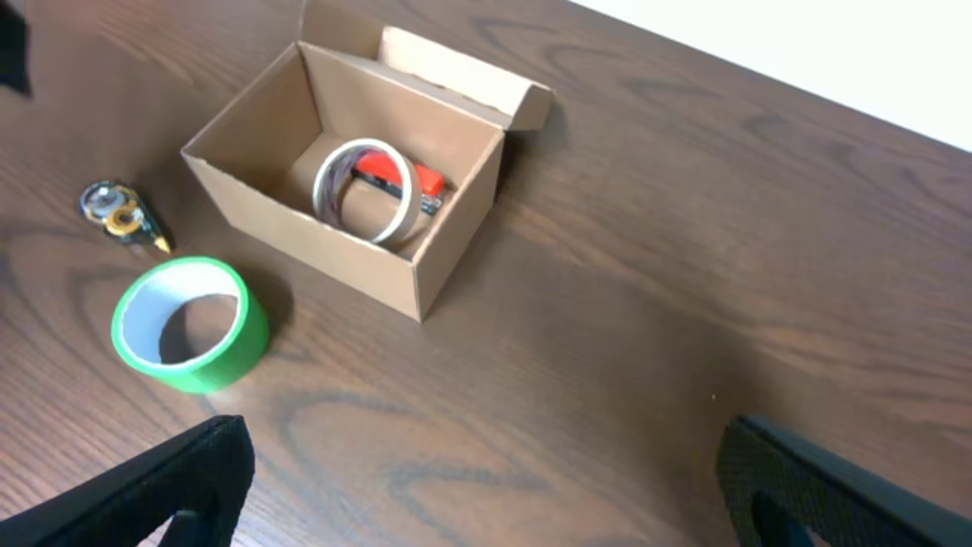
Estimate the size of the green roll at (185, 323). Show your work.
Real size ~ 10.0 cm
Endpoints: (148, 270), (228, 385)
Size in pixels = sqrt((228 - 148)**2 + (385 - 270)**2) = 140 px
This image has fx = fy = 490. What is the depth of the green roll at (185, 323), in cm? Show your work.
Depth = focal length * real size / size in pixels = 490 * 10.0 / 140 = 35.0 cm
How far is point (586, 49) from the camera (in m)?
0.57
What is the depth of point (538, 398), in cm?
37.8
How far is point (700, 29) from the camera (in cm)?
57.2
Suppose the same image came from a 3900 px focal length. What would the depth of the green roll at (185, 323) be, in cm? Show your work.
Depth = focal length * real size / size in pixels = 3900 * 10.0 / 140 = 278.6 cm
